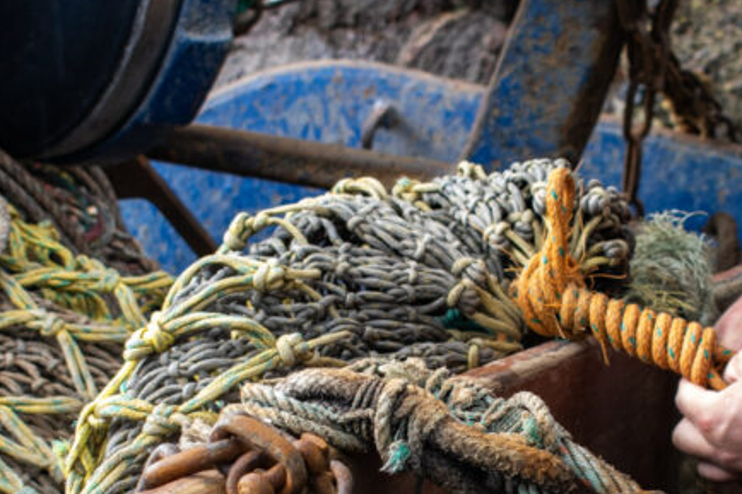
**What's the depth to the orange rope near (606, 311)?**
Depth: 1.26 metres.

